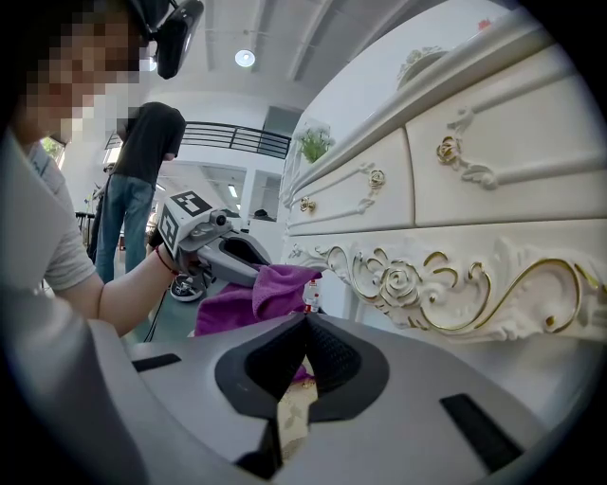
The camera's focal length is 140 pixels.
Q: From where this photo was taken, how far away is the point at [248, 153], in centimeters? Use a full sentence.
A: From the viewpoint of this photo, the point at [248, 153] is 311.6 cm away.
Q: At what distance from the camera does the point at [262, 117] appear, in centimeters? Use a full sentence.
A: The point at [262, 117] has a depth from the camera of 329.1 cm.
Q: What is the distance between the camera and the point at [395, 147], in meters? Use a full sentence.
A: Relative to the camera, the point at [395, 147] sits at a depth of 0.128 m.
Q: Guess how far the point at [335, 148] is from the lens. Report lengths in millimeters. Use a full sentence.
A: The distance between the lens and the point at [335, 148] is 213 mm.
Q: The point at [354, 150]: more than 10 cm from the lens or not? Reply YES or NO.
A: YES
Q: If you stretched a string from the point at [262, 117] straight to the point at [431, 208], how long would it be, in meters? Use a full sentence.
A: distance from the point at [262, 117] to the point at [431, 208] is roughly 5.039 m
